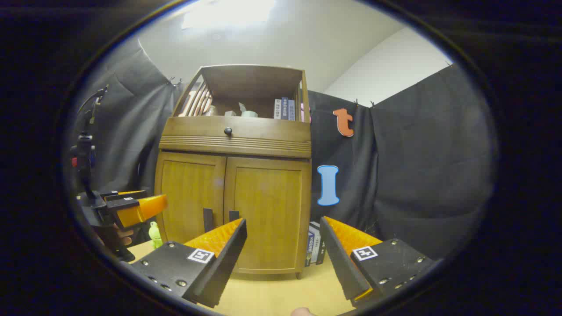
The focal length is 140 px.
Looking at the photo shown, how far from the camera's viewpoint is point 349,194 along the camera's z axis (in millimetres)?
1013

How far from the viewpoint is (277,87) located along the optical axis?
821 millimetres

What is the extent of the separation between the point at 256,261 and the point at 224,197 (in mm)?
285

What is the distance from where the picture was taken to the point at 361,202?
0.96 metres

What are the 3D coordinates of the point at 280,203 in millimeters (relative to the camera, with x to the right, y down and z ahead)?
(-5, 149, 423)

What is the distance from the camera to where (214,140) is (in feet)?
1.34

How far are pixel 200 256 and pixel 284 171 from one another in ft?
1.28

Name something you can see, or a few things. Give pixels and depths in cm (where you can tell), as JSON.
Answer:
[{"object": "open shelf", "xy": [250, 94], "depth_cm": 88.9}, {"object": "small green toy", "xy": [154, 235]}]

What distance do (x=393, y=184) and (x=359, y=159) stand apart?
42.1 centimetres

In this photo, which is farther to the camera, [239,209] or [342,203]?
[342,203]

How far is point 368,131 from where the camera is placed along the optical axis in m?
1.08

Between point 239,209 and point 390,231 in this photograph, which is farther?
point 390,231

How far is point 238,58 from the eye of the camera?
1.58 metres

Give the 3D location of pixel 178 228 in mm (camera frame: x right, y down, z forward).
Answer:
(-350, 260, 330)

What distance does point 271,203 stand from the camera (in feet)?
1.37

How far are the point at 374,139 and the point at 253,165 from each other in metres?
1.10

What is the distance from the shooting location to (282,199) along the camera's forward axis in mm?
427
